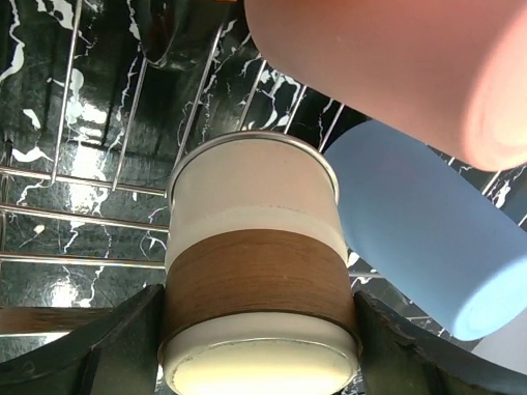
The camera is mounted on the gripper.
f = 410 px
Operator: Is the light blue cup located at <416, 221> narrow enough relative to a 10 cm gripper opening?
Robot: Yes.
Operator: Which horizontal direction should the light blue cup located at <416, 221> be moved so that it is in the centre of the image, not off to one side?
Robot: Left.
